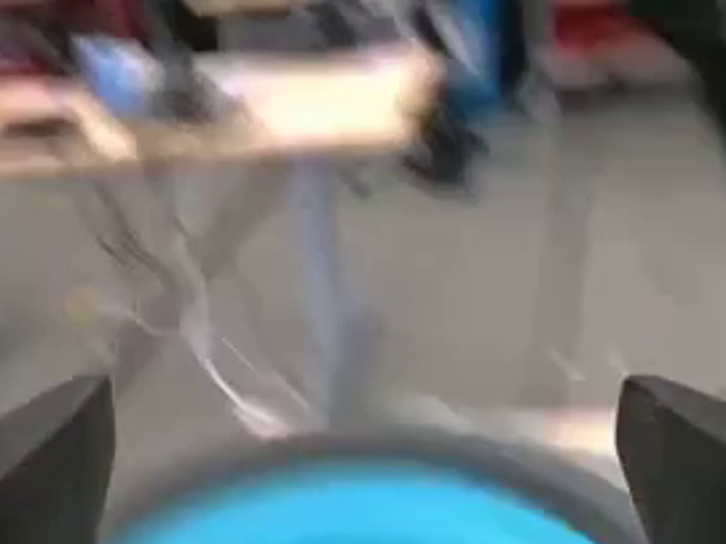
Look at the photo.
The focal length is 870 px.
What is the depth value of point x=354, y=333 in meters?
Roughly 2.59m.
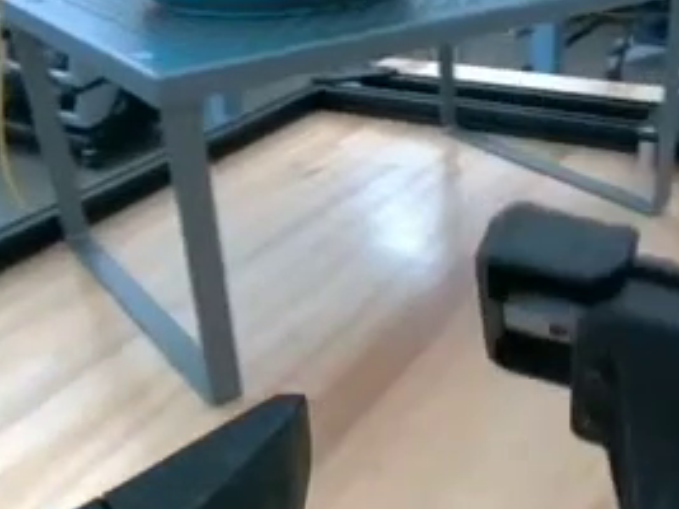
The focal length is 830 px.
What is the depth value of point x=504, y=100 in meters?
Roughly 0.71m.
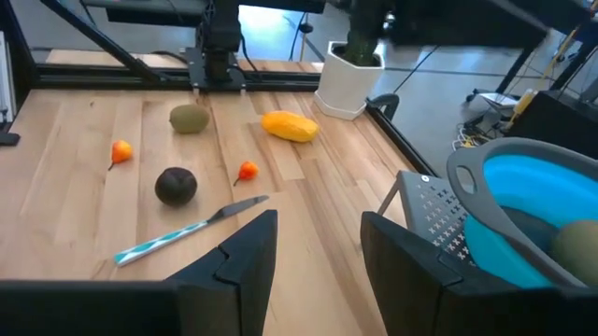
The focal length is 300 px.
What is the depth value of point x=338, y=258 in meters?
Roughly 0.44m.
